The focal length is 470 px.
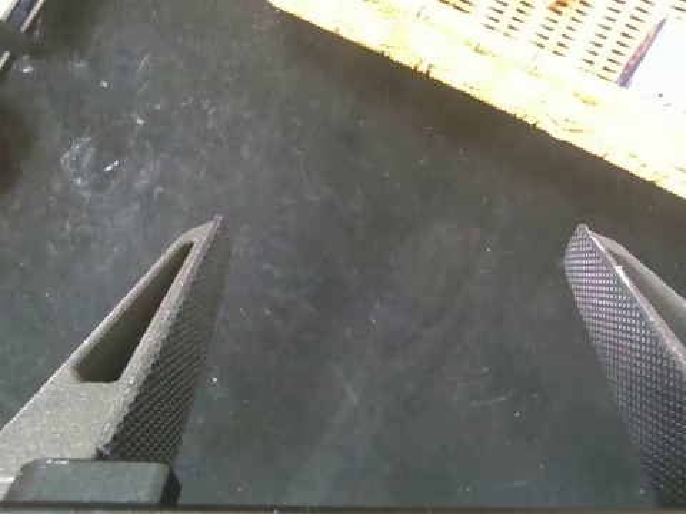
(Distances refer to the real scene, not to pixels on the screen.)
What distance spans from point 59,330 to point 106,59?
188mm

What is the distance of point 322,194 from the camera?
285 mm

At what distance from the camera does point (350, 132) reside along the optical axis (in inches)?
11.17

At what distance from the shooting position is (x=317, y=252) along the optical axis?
11.15 inches

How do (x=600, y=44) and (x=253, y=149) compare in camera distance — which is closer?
(x=600, y=44)

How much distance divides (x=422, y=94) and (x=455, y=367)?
161mm

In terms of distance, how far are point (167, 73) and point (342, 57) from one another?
119mm

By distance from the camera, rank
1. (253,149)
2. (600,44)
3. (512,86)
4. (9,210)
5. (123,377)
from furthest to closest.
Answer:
(9,210), (253,149), (600,44), (512,86), (123,377)

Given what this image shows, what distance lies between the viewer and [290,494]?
27.7cm

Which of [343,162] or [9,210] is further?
[9,210]

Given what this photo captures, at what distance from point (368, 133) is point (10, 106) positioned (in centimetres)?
26.0

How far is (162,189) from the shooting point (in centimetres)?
30.9

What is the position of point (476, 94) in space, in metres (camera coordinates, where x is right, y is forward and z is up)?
(0.077, 0.265, 0.094)

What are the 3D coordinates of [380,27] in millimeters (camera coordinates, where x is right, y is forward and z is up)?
(20, 248, 123)

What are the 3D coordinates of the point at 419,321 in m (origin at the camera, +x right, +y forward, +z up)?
(0.044, 0.267, -0.038)

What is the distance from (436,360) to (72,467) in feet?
0.720

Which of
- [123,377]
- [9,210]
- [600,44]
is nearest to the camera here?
[123,377]

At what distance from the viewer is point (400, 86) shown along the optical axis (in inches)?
10.96

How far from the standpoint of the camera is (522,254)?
25.7cm

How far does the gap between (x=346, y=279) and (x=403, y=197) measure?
5.9 centimetres

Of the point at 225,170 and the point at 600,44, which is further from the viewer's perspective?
the point at 225,170

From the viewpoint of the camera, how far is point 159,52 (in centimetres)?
31.7

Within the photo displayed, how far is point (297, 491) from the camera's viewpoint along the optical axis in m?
0.277
